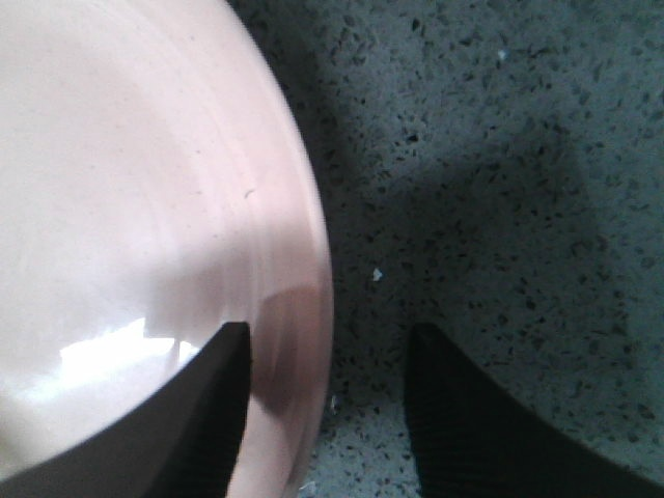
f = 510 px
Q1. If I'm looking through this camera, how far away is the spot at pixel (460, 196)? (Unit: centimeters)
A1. about 12.5 centimeters

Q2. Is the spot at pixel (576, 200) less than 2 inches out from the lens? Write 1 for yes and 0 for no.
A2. 0

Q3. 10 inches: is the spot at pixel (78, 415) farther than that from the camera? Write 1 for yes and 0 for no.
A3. 0

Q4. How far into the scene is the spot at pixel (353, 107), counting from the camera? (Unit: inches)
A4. about 4.9 inches

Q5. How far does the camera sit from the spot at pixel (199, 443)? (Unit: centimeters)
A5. about 7.5 centimeters

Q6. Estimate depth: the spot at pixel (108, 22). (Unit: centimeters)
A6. about 11.6 centimeters

